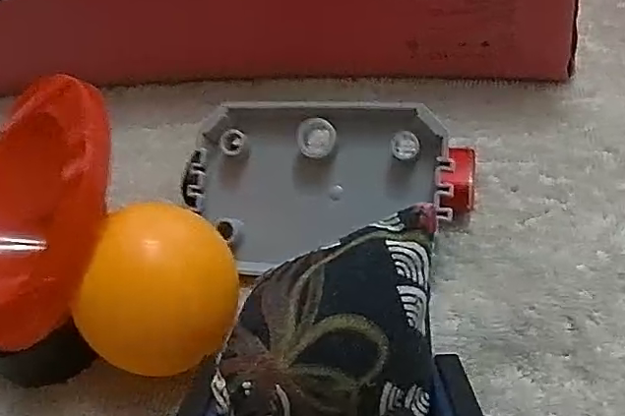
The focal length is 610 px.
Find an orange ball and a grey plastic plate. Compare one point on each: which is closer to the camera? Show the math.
Orange ball: pixel (156, 290), depth ~ 11.8 cm
Grey plastic plate: pixel (324, 187), depth ~ 15.4 cm
Comparison: 11.8 < 15.4
Closer to the camera: orange ball
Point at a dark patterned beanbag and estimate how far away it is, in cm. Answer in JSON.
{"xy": [334, 334], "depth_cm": 10.0}
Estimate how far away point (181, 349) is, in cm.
12.1
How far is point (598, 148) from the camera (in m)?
0.166
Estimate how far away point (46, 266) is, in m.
0.117
